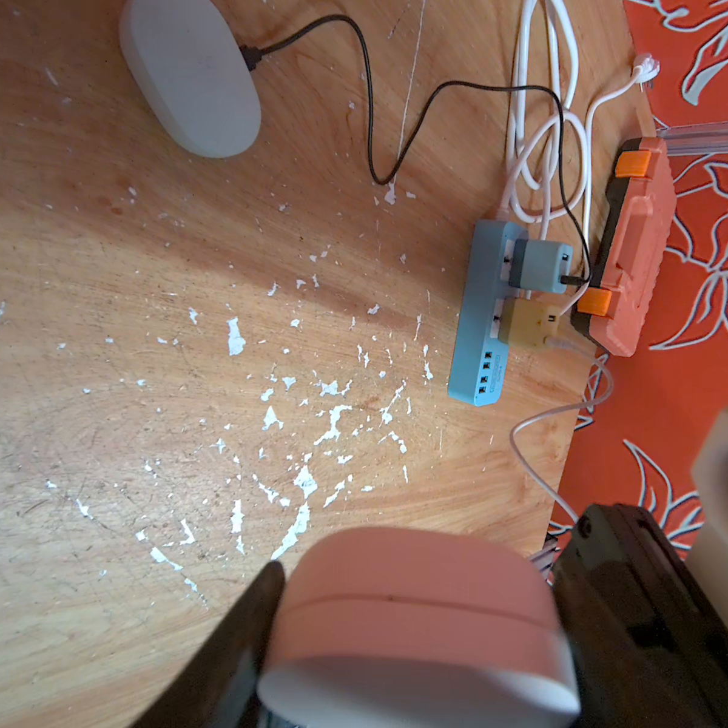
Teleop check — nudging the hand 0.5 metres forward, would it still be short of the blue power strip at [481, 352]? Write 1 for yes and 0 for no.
0
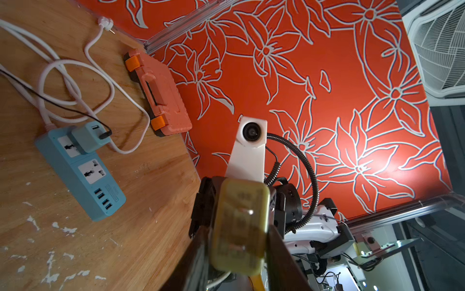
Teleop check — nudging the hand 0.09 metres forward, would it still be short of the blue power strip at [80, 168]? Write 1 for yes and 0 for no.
1
